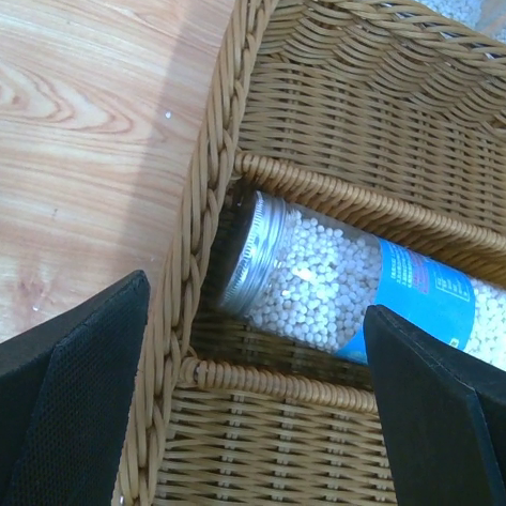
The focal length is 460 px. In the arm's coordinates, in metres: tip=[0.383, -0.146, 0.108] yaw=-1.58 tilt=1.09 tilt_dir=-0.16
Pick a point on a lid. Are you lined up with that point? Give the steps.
Lid: pixel (251, 260)
Spot straight below the gripper: (227, 318)
Error right in the image ≈ 0.006 m
Error up in the image ≈ 0.022 m
Image right, in the arm's axes = (cos(yaw), sin(yaw)) = (cos(-1.58), sin(-1.58)) = (-0.009, -1.000)
Image up, in the arm's axes = (-sin(yaw), cos(yaw)) = (1.000, -0.009)
Move = error right * image right + error up * image up = 0.006 * (-0.009, -1.000) + 0.022 * (1.000, -0.009) = (0.022, -0.006) m
Target = tip + move = (0.383, -0.146) + (0.022, -0.006) = (0.405, -0.152) m
Length of the move = sqrt(0.022^2 + (-0.006)^2) = 0.023 m
Lined up (within 0.02 m)? 0.023 >= 0.02, so no
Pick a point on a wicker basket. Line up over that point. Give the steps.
Wicker basket: pixel (384, 118)
Spot straight below the gripper: (227, 318)
Error right in the image ≈ 0.099 m
Error up in the image ≈ 0.123 m
Image right, in the arm's axes = (cos(yaw), sin(yaw)) = (cos(-1.58), sin(-1.58)) = (-0.009, -1.000)
Image up, in the arm's axes = (-sin(yaw), cos(yaw)) = (1.000, -0.009)
Move = error right * image right + error up * image up = 0.099 * (-0.009, -1.000) + 0.123 * (1.000, -0.009) = (0.122, -0.100) m
Target = tip + move = (0.383, -0.146) + (0.122, -0.100) = (0.505, -0.246) m
Length of the move = sqrt(0.122^2 + (-0.100)^2) = 0.158 m
Already lined up (within 0.02 m)? 0.158 >= 0.02, so no
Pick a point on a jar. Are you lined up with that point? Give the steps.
Jar: pixel (311, 270)
Spot straight below the gripper: (227, 318)
Error right in the image ≈ 0.031 m
Error up in the image ≈ 0.020 m
Image right, in the arm's axes = (cos(yaw), sin(yaw)) = (cos(-1.58), sin(-1.58)) = (-0.009, -1.000)
Image up, in the arm's axes = (-sin(yaw), cos(yaw)) = (1.000, -0.009)
Move = error right * image right + error up * image up = 0.031 * (-0.009, -1.000) + 0.020 * (1.000, -0.009) = (0.020, -0.031) m
Target = tip + move = (0.383, -0.146) + (0.020, -0.031) = (0.403, -0.177) m
Length of the move = sqrt(0.020^2 + (-0.031)^2) = 0.037 m
Lined up (within 0.02 m)? 0.037 >= 0.02, so no
